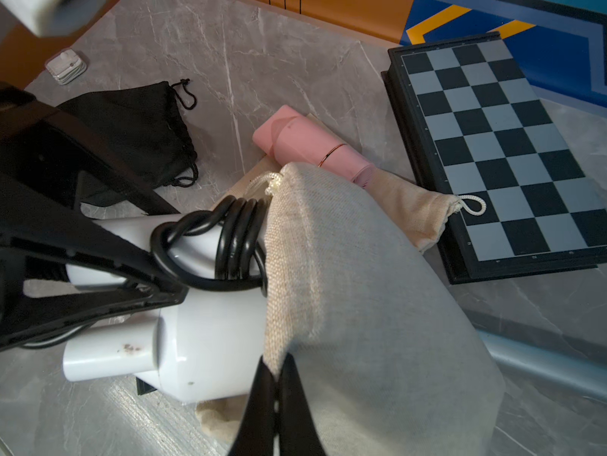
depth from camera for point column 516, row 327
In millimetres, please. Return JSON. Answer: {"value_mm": 300}
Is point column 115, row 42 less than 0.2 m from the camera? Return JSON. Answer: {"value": false}
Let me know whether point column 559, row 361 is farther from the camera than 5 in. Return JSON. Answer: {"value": true}
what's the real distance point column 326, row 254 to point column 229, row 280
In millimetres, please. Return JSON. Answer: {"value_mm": 44}
